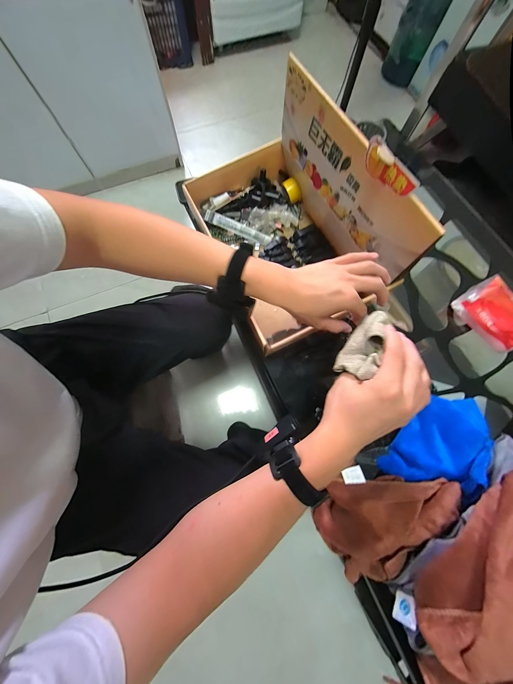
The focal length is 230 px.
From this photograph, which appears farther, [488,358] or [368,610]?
[368,610]

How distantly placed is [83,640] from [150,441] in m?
0.243

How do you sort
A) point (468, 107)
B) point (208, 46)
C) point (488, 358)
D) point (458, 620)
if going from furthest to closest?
point (208, 46) → point (468, 107) → point (488, 358) → point (458, 620)

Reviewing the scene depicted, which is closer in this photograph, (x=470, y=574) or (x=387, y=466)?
(x=470, y=574)

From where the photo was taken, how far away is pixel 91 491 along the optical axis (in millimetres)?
340

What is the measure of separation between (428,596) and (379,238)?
1.648 ft

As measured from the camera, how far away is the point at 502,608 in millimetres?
244

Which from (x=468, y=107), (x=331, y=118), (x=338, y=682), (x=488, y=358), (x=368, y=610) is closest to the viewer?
(x=331, y=118)

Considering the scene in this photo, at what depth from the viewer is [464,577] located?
0.889ft

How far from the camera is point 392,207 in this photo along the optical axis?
34.4 cm

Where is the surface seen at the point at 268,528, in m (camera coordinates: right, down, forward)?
(0.013, 0.198, 0.245)

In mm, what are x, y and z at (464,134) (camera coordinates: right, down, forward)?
(1170, -1166, 1301)

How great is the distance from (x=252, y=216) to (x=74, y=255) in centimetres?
40.8

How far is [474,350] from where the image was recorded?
52.5cm

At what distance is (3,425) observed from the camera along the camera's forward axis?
21.7cm

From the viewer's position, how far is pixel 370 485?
0.374 m

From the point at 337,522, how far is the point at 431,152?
2.035 m

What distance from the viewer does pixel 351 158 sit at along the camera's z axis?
375mm

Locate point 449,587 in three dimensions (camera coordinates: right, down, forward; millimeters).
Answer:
(232, 295, 279)

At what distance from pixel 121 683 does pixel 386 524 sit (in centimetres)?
32.7

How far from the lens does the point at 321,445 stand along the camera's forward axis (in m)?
0.255

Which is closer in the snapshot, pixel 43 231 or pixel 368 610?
pixel 43 231

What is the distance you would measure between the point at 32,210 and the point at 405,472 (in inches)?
23.08
